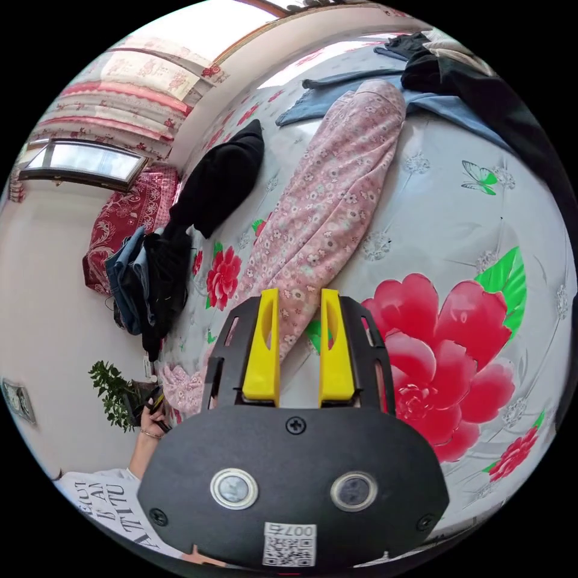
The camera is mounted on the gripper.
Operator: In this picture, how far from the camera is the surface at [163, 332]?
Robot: The depth is 52.4 cm.
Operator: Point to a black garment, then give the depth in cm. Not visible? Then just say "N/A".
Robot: [219, 178], 25.3 cm
